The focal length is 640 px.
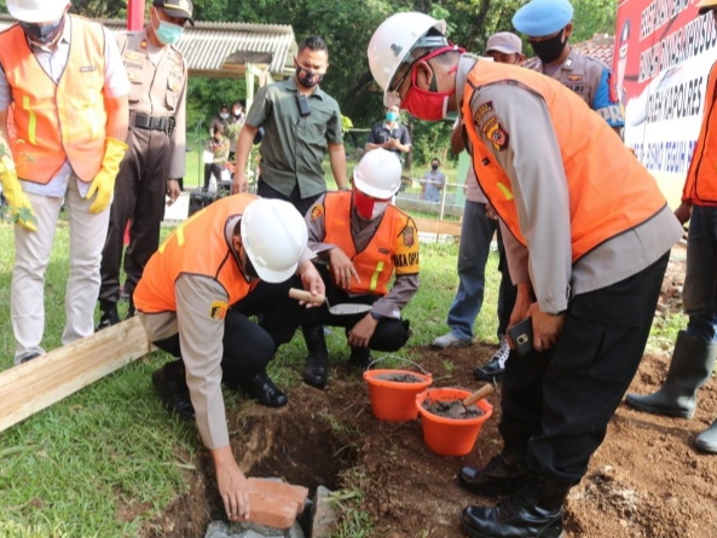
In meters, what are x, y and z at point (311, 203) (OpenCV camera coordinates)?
(-0.35, -0.49, 4.77)

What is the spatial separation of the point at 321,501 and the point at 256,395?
0.78 m

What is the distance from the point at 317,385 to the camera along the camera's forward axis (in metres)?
3.66

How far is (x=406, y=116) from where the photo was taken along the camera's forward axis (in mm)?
21855

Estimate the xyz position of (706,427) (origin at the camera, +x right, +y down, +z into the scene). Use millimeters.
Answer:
(1835, 835, 3378)

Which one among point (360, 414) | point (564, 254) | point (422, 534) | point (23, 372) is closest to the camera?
point (564, 254)

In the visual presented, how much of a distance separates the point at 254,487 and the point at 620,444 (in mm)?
1777

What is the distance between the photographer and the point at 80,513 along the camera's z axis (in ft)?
8.01

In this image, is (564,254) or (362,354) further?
(362,354)

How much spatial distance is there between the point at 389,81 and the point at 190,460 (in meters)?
1.92

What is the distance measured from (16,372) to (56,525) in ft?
2.62

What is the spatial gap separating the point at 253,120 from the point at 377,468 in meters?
2.74

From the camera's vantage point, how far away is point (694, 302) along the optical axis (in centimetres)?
336

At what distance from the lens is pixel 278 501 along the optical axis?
8.90ft

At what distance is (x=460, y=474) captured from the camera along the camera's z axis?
2.78 meters

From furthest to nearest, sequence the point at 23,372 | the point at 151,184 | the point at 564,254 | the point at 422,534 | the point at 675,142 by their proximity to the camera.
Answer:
the point at 675,142 > the point at 151,184 > the point at 23,372 > the point at 422,534 > the point at 564,254

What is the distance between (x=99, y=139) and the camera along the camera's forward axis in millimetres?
3494

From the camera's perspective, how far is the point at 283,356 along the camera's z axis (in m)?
4.06

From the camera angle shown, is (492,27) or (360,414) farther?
(492,27)

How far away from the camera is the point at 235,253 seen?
2663 millimetres

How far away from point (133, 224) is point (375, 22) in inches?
858

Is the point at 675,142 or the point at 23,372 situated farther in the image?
the point at 675,142

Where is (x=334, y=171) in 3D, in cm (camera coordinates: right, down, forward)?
(-19, -76, 496)
